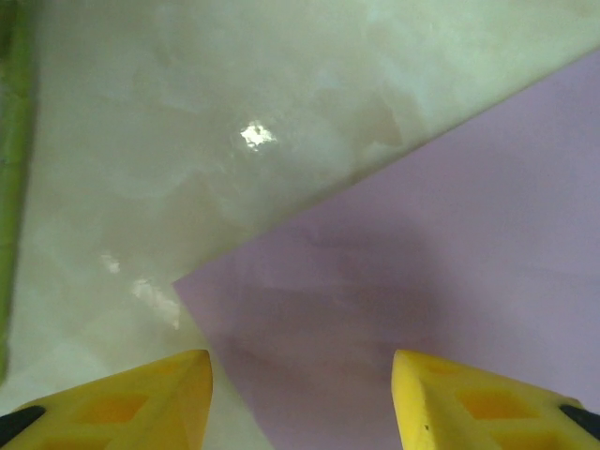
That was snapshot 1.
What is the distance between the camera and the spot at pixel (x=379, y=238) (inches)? 3.8
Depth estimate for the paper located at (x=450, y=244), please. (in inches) 3.8
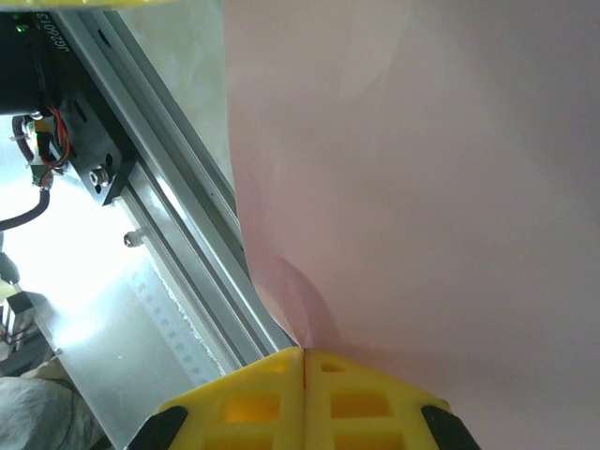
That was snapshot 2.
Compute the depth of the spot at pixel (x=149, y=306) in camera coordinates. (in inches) 11.6
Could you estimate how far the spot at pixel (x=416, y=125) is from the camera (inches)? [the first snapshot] 3.6
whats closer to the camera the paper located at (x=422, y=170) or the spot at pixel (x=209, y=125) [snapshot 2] paper located at (x=422, y=170)
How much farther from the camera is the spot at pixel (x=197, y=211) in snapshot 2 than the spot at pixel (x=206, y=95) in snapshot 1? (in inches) 4.5
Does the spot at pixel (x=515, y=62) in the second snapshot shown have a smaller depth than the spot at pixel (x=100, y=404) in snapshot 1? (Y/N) N
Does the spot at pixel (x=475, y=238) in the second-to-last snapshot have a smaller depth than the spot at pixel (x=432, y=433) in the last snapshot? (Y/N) N
